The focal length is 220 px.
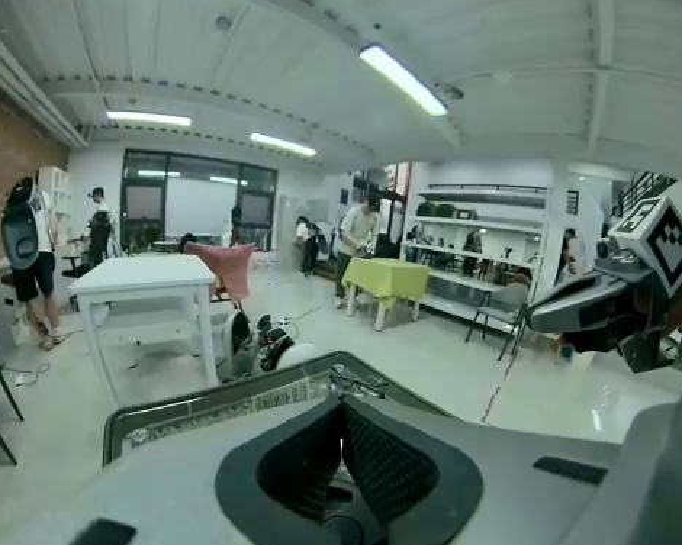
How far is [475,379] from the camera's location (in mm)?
1646

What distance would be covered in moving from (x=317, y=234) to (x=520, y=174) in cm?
536.6

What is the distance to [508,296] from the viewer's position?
7.173 feet

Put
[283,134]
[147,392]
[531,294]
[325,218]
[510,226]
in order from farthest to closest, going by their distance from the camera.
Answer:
[325,218], [283,134], [510,226], [531,294], [147,392]

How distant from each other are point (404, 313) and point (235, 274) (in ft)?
7.552

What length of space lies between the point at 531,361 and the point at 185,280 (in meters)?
3.179

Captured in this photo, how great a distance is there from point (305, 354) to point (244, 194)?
485.3cm

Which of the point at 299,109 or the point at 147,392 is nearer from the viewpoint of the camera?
the point at 147,392

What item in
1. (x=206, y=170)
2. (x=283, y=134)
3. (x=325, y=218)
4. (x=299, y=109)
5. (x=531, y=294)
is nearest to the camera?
(x=531, y=294)

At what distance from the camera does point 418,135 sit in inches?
129.30

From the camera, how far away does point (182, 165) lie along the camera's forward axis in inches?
150.51

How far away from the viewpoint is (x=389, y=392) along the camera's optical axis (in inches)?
18.95

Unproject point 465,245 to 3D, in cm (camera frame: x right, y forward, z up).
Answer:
(194.4, 321.5, 44.2)

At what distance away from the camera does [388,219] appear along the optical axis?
6115mm

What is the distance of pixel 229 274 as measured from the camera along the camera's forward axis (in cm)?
187.9

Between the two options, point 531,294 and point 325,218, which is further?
point 325,218

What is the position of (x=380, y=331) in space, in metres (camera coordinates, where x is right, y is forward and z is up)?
(0.456, 2.417, -0.664)

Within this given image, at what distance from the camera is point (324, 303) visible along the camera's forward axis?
3.119 meters

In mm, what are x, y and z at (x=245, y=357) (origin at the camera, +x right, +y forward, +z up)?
(-592, 1239, -524)

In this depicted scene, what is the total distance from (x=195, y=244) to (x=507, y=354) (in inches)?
132.15

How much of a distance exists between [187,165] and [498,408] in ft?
20.076

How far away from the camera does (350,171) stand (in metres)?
5.071
